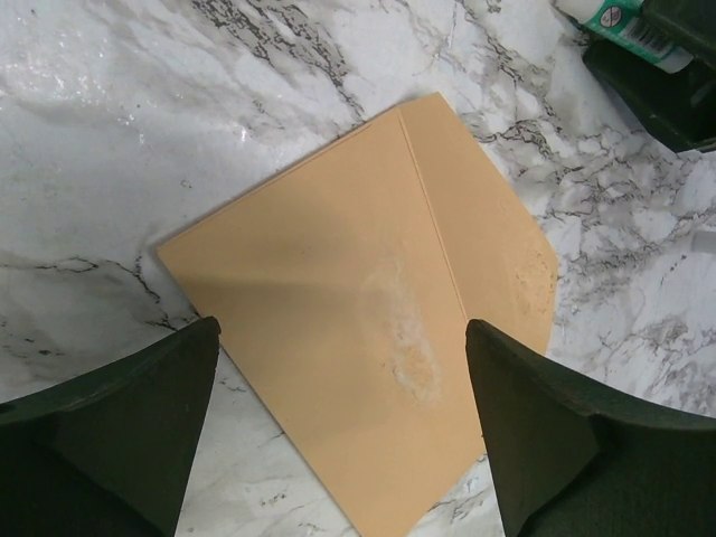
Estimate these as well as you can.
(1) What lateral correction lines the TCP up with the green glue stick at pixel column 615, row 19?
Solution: Right by 134 mm
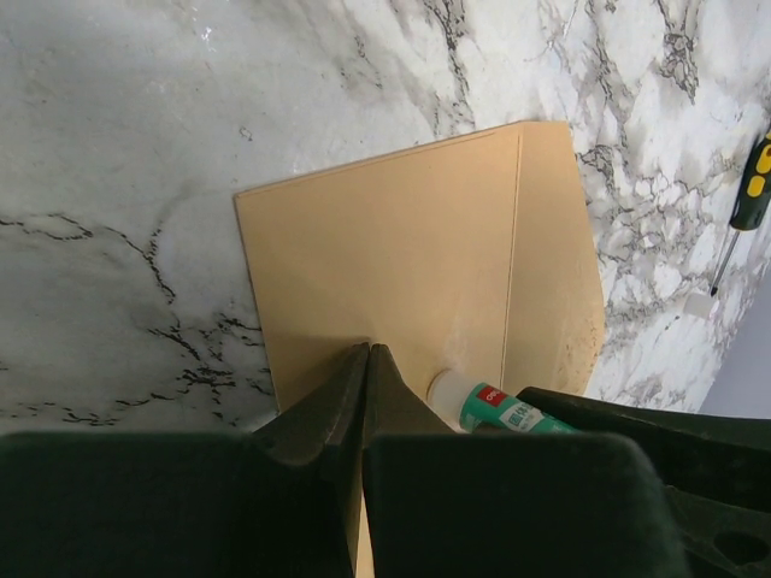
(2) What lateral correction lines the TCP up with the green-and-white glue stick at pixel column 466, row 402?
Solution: Right by 35 mm
